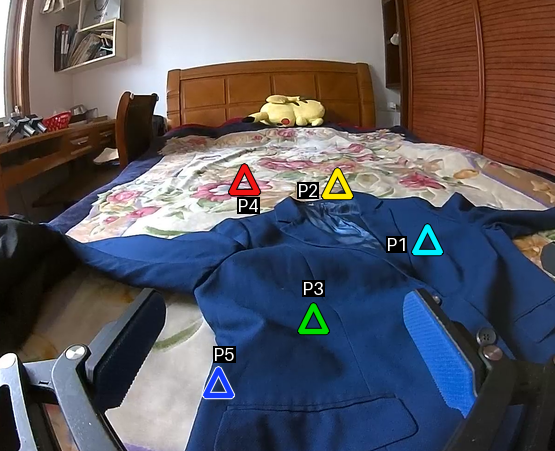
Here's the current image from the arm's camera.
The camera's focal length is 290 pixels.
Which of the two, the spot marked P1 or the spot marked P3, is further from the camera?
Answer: the spot marked P1
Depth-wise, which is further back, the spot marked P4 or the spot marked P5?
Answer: the spot marked P4
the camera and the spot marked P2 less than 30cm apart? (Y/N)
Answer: N
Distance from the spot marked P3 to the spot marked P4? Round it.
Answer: 60cm
